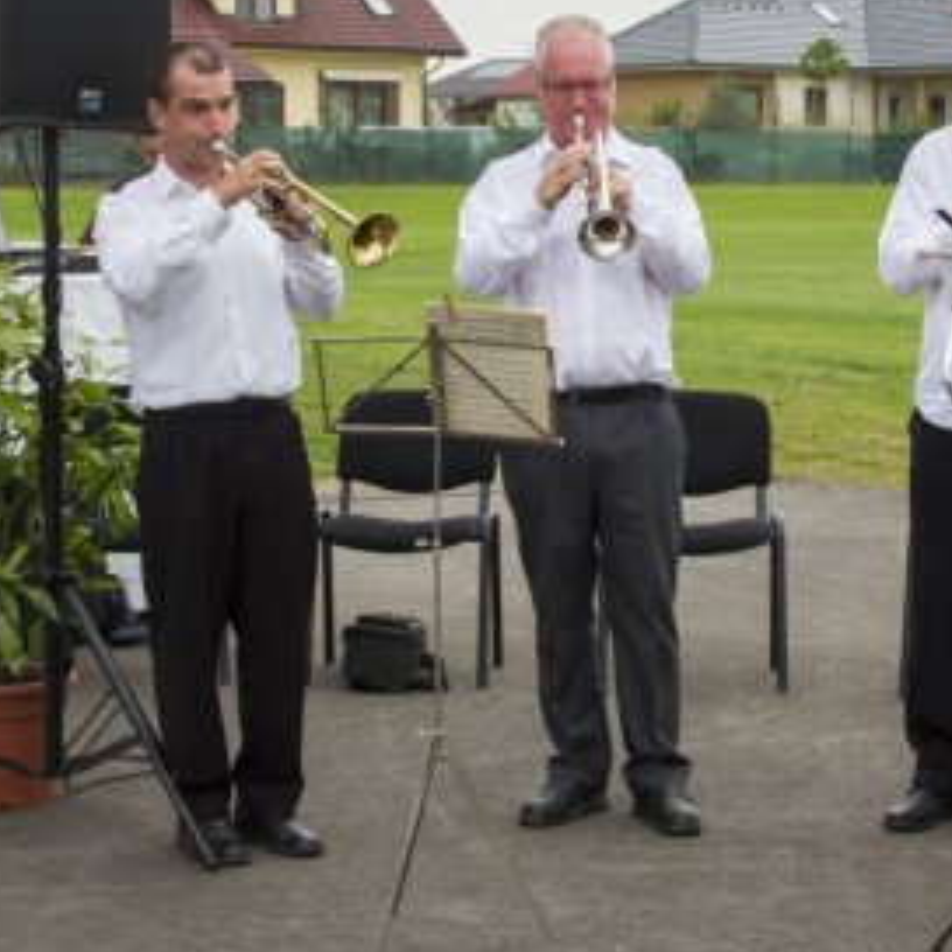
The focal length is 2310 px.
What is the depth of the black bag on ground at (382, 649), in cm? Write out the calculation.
Endpoints: (339, 663), (436, 663)
True size: about 31.3 cm
Size in pixels = 436 - 339 = 97 px
Depth = focal length * true size / size in pixels = 2310 * 31.3 / 97 = 745.4 cm
